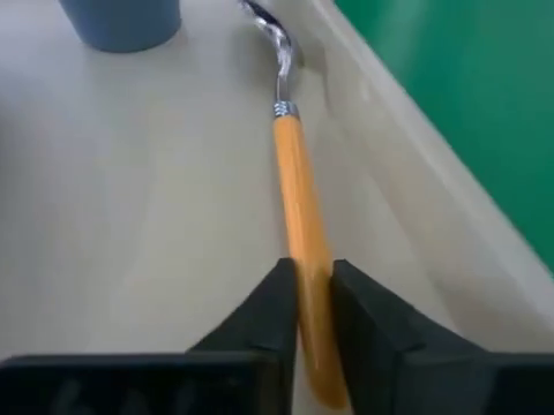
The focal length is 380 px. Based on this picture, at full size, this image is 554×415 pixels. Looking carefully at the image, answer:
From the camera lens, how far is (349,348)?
3.31 inches

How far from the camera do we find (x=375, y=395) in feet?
0.226

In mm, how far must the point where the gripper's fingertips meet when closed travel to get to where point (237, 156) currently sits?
58

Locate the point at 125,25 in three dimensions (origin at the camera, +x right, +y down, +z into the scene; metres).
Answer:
(-0.070, -0.084, 0.173)

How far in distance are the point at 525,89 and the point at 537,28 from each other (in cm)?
4.8

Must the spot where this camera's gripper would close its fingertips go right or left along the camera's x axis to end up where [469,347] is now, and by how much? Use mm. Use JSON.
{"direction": "right", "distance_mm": 20}

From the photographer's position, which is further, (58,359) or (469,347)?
(469,347)

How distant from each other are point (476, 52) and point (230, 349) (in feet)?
0.613

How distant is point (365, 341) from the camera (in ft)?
0.241

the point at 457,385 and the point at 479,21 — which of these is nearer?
the point at 457,385

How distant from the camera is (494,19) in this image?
191 millimetres

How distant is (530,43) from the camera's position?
0.593ft

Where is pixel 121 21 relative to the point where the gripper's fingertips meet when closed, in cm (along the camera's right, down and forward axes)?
(-8.2, -10.5, 6.2)

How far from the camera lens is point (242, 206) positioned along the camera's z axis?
129 millimetres

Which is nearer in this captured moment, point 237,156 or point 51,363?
point 51,363

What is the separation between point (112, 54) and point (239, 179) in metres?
0.109

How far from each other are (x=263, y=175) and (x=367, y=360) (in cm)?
7.9

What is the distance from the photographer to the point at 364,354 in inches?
2.94

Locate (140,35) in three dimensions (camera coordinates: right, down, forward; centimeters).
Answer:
(-6.5, -8.3, 17.9)

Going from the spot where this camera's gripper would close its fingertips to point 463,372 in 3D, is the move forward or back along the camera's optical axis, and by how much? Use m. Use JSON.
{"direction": "back", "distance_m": 0.067}

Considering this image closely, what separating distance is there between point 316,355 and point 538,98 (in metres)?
0.154

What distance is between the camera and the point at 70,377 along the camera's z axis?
1.37 inches

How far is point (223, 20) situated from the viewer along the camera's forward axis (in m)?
0.204

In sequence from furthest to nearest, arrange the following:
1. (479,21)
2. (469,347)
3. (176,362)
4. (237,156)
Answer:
(479,21) > (237,156) > (469,347) > (176,362)

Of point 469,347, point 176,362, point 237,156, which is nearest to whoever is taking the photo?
point 176,362

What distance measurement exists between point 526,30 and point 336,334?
0.189 meters

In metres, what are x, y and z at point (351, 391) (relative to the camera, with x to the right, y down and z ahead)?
(0.017, 0.042, 0.084)
